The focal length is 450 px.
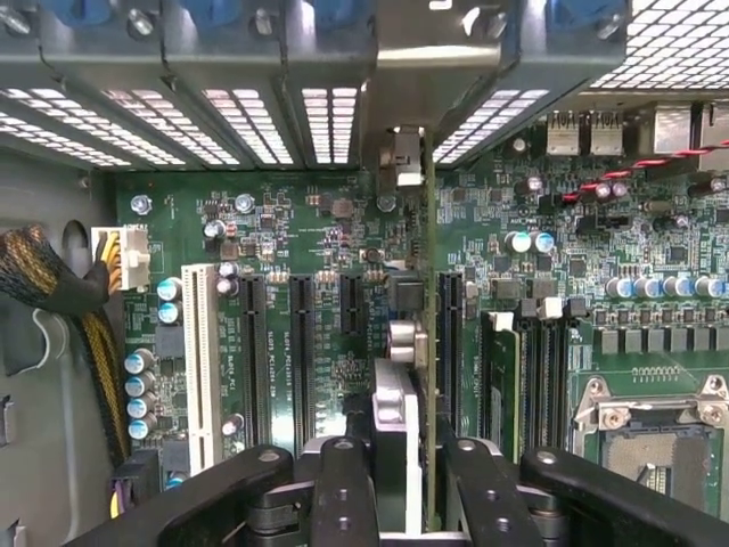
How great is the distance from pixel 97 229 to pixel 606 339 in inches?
8.10

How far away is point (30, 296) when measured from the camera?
119 millimetres

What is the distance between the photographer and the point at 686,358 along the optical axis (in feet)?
0.653

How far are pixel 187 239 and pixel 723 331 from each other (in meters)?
0.233

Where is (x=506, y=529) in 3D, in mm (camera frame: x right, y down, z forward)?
(24, 42, 74)

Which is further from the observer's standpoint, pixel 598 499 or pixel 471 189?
pixel 471 189

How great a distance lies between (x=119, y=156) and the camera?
5.98 inches

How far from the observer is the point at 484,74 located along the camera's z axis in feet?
0.283

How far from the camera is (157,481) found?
0.185 meters

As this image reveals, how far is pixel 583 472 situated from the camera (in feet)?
0.314

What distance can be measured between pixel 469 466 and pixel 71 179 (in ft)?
0.540

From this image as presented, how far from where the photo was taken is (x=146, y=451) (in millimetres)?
185

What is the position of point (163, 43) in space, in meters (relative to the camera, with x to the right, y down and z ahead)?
(-0.034, -0.040, 0.076)

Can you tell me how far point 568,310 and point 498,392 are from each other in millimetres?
43

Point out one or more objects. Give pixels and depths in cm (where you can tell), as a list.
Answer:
- gpu [394,424]
- green motherboard [320,229]: 18.7 cm
- memory stick [501,375]: 17.5 cm

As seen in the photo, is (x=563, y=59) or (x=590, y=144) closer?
(x=563, y=59)

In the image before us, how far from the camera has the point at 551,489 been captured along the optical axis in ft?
0.307

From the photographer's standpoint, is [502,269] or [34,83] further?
[502,269]
